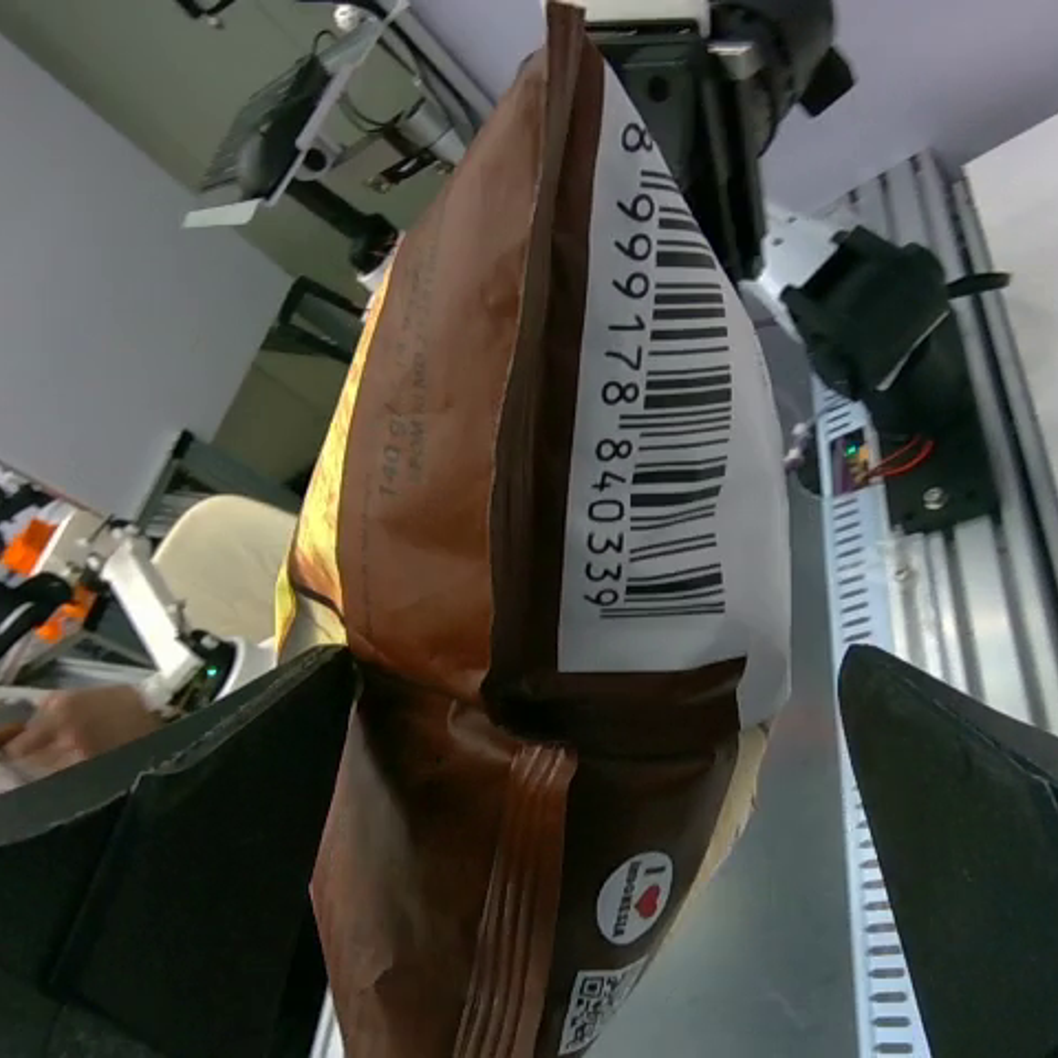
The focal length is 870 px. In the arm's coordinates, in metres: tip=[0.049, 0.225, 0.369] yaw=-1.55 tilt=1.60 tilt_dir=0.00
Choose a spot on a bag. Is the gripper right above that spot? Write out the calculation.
Bag: pixel (538, 545)
Going straight down, the gripper lands at: (593, 650)
Offset right in the image ≈ 0.017 m, ignoring height (the point only appears left of the landing spot because of the viewpoint)
Offset up in the image ≈ -0.007 m, ignoring height (the point only appears above the landing spot because of the viewpoint)
Image right, in the arm's axes = (cos(yaw), sin(yaw)) = (cos(-1.55), sin(-1.55)) = (0.021, -1.000)
Image up, in the arm's axes = (-sin(yaw), cos(yaw)) = (1.000, 0.021)
Move = offset right × image right + offset up × image up = 0.017 × (0.021, -1.000) + (-0.007) × (1.000, 0.021) = (-0.007, -0.017) m
Goal = tip + move = (0.049, 0.225) + (-0.007, -0.017) = (0.042, 0.208) m
Length of the move = √((-0.007)² + (-0.017)²) = 0.018 m
Lined up (within 0.02 m)? 0.018 < 0.02, so yes
